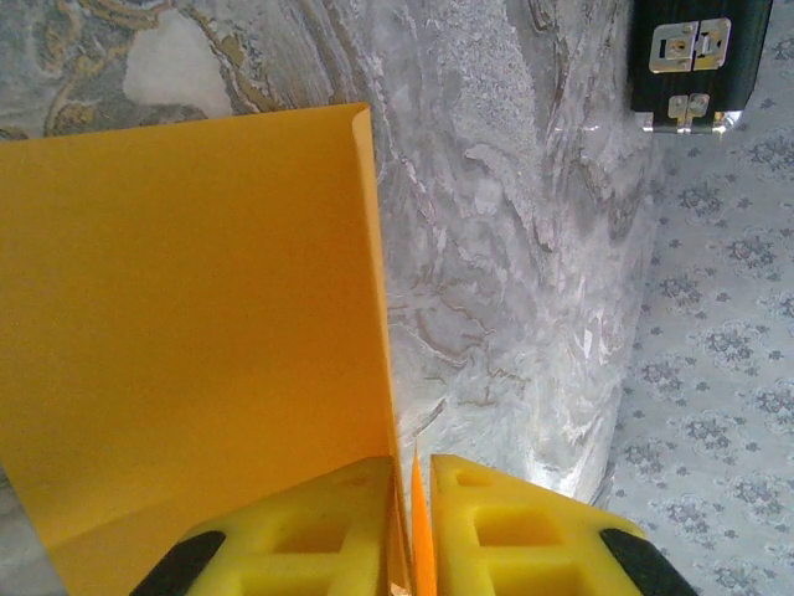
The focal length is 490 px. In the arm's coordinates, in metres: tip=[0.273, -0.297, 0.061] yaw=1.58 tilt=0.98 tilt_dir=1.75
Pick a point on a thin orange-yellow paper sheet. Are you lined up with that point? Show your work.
Thin orange-yellow paper sheet: at (194, 353)
Where the gripper would land if lowered vertically: (279, 423)
Error right in the picture ≈ -0.017 m
Error up in the picture ≈ 0.023 m
Picture right, in the arm's axes = (cos(yaw), sin(yaw)) = (cos(1.58), sin(1.58)) = (-0.009, 1.000)
Picture up, in the arm's axes = (-sin(yaw), cos(yaw)) = (-1.000, -0.009)
Move = error right × picture right + error up × picture up = -0.017 × (-0.009, 1.000) + 0.023 × (-1.000, -0.009) = (-0.023, -0.017) m
Goal = tip + move = (0.273, -0.297) + (-0.023, -0.017) = (0.250, -0.314) m
Distance to move = √((-0.023)² + (-0.017)²) = 0.029 m
Lined up (within 0.02 m)? 0.029 ≥ 0.02, so no
